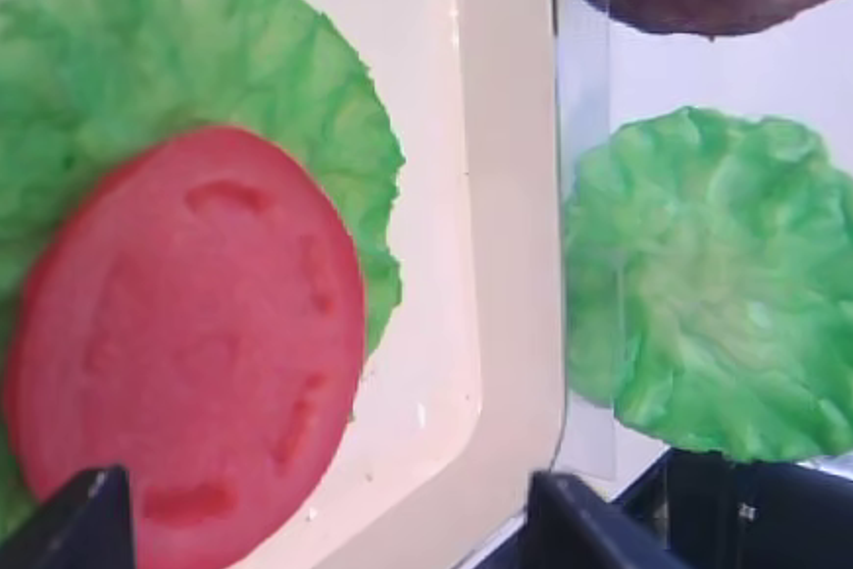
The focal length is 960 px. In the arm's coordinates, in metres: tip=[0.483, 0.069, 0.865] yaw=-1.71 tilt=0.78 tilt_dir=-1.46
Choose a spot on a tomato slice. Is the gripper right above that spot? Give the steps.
Tomato slice: at (187, 352)
Spot straight below the gripper: (102, 412)
Offset right in the image ≈ 0.017 m
Offset up in the image ≈ 0.006 m
Image right, in the arm's axes = (cos(yaw), sin(yaw)) = (cos(-1.71), sin(-1.71)) = (-0.139, -0.990)
Image up, in the arm's axes = (-sin(yaw), cos(yaw)) = (0.990, -0.139)
Move = offset right · image right + offset up · image up = 0.017 · (-0.139, -0.990) + 0.006 · (0.990, -0.139) = (0.004, -0.018) m
Target = tip + move = (0.483, 0.069) + (0.004, -0.018) = (0.487, 0.051) m
Distance to move = √(0.004² + (-0.018)²) = 0.018 m
Lined up (within 0.02 m)? 0.018 < 0.02, so yes
